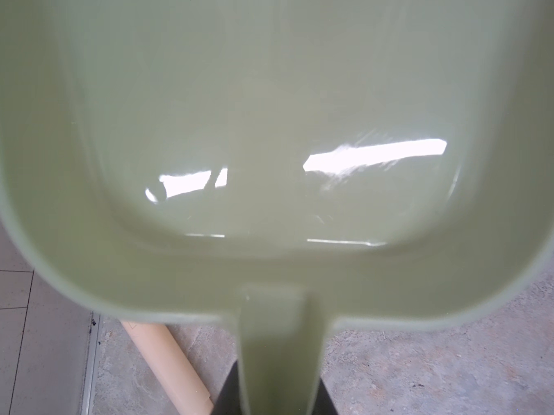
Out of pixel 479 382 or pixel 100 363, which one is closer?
pixel 479 382

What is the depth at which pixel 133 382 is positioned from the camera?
30.1 cm

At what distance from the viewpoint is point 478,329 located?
257 millimetres

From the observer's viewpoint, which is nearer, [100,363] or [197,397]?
[197,397]

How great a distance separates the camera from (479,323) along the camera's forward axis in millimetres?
259

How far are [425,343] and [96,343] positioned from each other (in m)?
0.38

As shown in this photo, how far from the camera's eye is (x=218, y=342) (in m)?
0.29

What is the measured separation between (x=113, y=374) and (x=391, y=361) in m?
0.31

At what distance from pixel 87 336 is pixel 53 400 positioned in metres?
0.07

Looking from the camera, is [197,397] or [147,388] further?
[147,388]

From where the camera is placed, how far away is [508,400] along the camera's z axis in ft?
0.79

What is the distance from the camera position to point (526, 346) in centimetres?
24.8

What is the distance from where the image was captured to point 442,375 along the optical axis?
0.25m

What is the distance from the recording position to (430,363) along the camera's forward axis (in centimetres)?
25.7

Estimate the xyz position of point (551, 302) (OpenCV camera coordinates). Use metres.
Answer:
(0.246, 0.080, 0.253)

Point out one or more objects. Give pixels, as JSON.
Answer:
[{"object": "green dustpan", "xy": [271, 102]}]

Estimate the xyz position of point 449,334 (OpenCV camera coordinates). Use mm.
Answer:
(161, 112, 260)

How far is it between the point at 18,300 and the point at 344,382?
0.35 m
